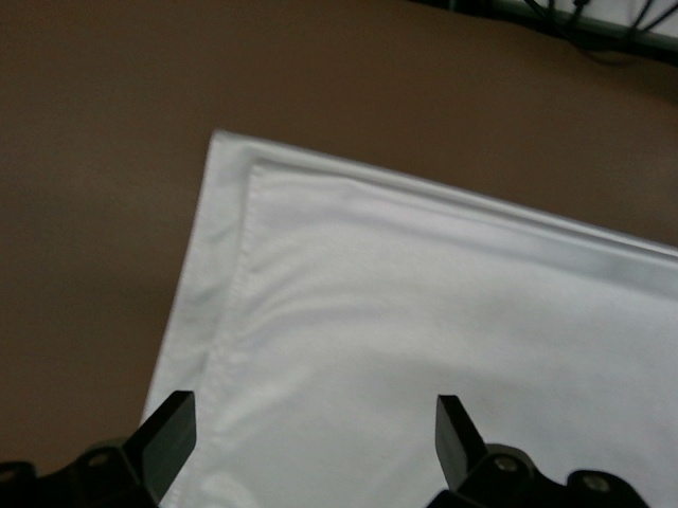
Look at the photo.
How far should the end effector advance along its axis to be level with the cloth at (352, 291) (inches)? 7.7 in
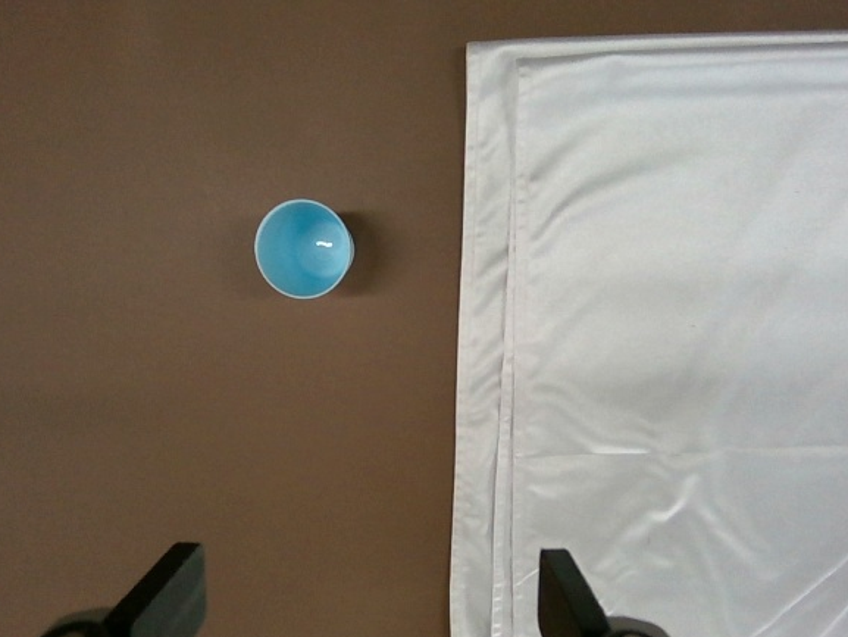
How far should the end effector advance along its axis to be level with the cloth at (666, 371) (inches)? 14.3 in
